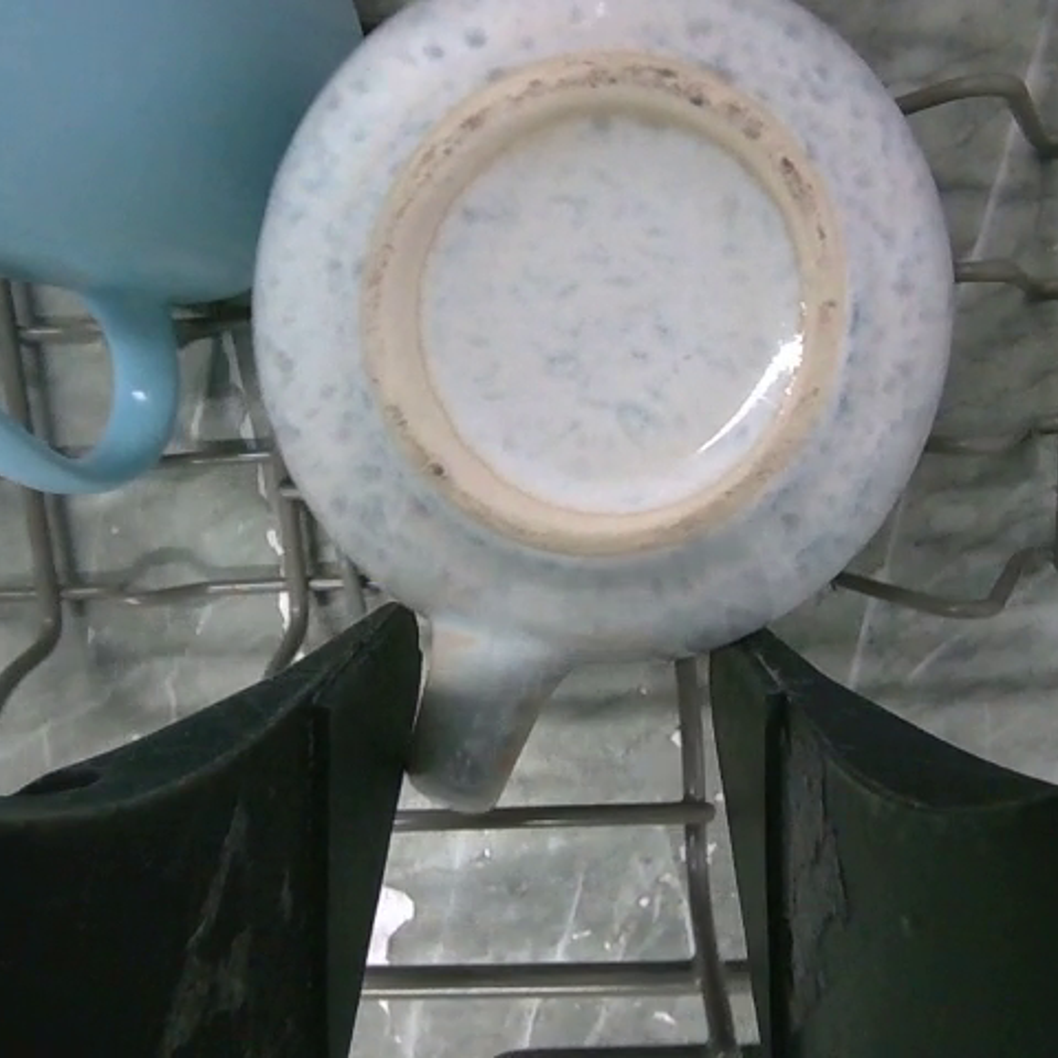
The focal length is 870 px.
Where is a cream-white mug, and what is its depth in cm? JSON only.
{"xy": [602, 287], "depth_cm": 10.4}
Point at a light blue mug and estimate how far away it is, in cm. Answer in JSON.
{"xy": [76, 133], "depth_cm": 10.0}
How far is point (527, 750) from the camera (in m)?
0.206
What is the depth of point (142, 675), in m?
0.203
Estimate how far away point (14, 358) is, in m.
0.191
